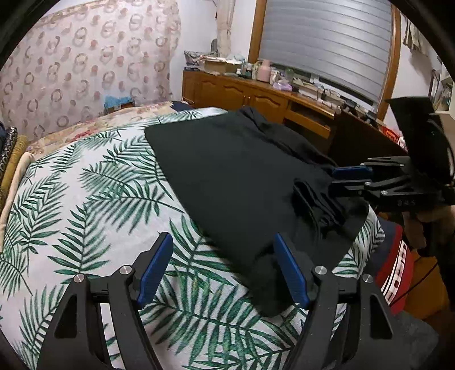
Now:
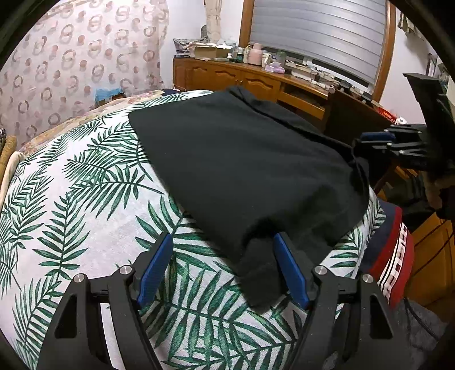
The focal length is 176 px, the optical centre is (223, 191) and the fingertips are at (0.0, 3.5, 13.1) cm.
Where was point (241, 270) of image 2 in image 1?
[253, 282]
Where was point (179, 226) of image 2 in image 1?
[200, 243]
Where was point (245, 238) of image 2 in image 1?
[258, 254]
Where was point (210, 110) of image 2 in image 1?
[222, 130]
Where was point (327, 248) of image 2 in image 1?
[330, 265]
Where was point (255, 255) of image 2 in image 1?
[264, 267]
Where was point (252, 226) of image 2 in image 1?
[268, 245]
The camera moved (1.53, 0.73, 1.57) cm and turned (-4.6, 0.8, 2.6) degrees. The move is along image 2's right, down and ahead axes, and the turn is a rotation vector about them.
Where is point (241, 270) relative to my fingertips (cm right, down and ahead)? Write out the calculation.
Match in image 1: (253, 282)
Lens distortion: too large to triangulate
Estimated depth ≈ 11.1 cm
Right of the camera ≈ 1.2 cm
Down from the camera ≈ 5.3 cm
From the fingertips = (right, down, depth) - fingertips = (1.2, 5.3, 11.1) - (0.0, 3.5, 13.1) = (1.2, 1.8, -2.0) cm
Would closing now pinch that exact spot? maybe
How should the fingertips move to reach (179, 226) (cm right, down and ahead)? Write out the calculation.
Match in image 1: (200, 243)
Lens distortion: small
Corrected for the turn = (200, 243) rotated by (4.6, -0.8, -2.6) degrees = (200, 229)
Disparity in x = 200 - 179 = 21 px
Pixels from centre = 200 - 223 = -23 px
Depth = (focal length · move right - pixels from centre · move ahead) / disparity = (176 · 1.53 - (-23) · 1.57) / 21 = (269.28 - (-36.11)) / 21 = 305.39 / 21 = 14.5 cm
Right of the camera ≈ -3.8 cm
Down from the camera ≈ 2.9 cm
From the fingertips = (right, down, depth) - fingertips = (-3.8, 2.9, 14.5) - (0.0, 3.5, 13.1) = (-3.8, -0.6, 1.4) cm
Would closing now pinch that exact spot? no
